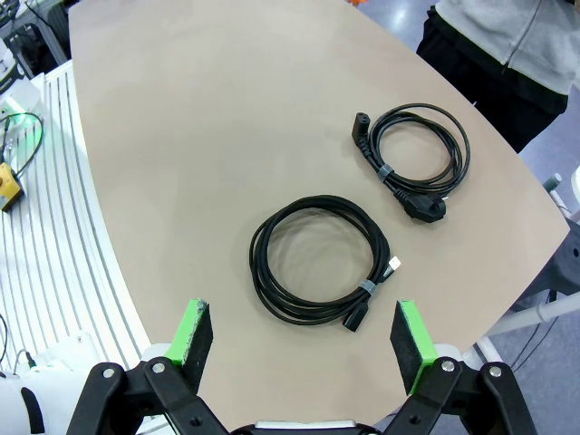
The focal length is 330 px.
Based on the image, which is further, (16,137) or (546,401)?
(546,401)

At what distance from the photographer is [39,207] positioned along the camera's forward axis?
0.554 metres

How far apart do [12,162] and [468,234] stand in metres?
0.985

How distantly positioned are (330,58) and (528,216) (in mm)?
416

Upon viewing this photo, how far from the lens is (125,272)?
1.180ft

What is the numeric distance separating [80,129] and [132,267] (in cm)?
49.6

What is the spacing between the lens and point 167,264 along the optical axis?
0.365 m

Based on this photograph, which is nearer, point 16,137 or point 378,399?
point 378,399

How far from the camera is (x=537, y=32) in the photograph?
40.7 cm

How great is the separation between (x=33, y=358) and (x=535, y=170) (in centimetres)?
225.8

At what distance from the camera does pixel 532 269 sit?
0.370 m

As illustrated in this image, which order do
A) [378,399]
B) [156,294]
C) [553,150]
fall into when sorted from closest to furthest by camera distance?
[378,399] < [156,294] < [553,150]

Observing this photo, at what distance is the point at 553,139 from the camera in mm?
1640

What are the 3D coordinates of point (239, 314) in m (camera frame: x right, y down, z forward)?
(-0.057, 0.099, 0.345)

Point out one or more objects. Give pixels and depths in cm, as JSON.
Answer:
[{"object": "larger coil", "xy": [317, 258], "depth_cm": 37.3}, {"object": "smaller", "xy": [417, 158], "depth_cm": 43.4}]

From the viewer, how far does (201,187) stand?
0.408 metres

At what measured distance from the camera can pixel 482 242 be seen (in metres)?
0.385

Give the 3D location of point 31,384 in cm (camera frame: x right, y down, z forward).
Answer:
(-34.5, 21.4, 29.3)
